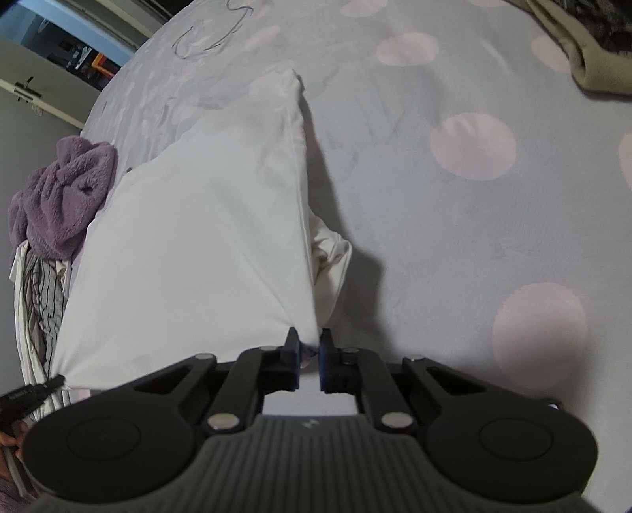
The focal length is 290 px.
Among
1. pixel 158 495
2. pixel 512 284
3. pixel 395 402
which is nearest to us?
pixel 158 495

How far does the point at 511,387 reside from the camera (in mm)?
145

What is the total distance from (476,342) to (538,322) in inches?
1.80

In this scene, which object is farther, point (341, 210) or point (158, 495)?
point (341, 210)

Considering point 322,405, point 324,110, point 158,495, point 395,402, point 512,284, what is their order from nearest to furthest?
point 158,495 → point 395,402 → point 512,284 → point 322,405 → point 324,110

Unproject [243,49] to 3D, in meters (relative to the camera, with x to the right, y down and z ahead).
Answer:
(-0.116, -0.382, 0.408)

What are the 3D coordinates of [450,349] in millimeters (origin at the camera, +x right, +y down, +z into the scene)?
(91, 54, 172)

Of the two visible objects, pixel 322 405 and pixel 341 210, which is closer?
pixel 322 405

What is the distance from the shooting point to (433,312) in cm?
18.3

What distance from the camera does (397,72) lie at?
0.247 m

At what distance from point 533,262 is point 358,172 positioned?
0.510ft

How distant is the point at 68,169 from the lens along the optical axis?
486 mm

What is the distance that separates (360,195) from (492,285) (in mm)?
123

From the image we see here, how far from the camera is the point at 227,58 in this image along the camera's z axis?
42.5 cm

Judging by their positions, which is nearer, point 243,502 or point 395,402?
point 243,502

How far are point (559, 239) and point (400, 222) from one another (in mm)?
122

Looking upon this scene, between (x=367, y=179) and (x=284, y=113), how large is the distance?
110 millimetres

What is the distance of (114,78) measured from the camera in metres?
1.027

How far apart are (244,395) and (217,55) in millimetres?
616

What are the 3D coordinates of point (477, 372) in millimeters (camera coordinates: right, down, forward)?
(108, 68, 159)

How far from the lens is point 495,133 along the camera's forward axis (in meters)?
0.188

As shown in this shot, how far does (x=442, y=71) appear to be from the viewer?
22.3 centimetres

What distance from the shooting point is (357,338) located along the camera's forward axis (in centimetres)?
20.3
